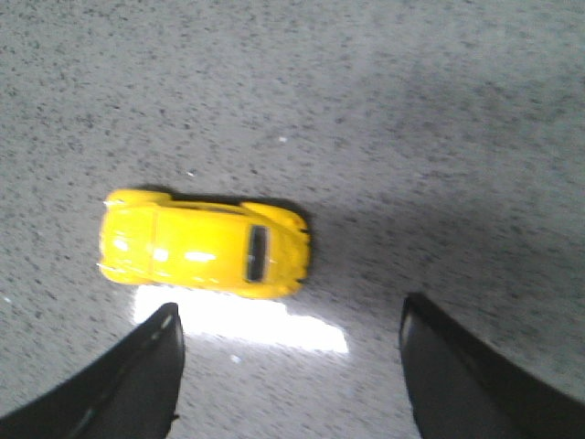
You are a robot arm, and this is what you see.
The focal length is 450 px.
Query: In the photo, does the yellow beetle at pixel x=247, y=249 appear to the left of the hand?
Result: yep
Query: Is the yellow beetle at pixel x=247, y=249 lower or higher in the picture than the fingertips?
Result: In the picture, the yellow beetle at pixel x=247, y=249 appears higher than the fingertips.
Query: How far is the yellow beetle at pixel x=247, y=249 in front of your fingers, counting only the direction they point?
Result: 3.6 in more.
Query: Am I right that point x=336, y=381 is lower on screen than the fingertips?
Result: Yep.
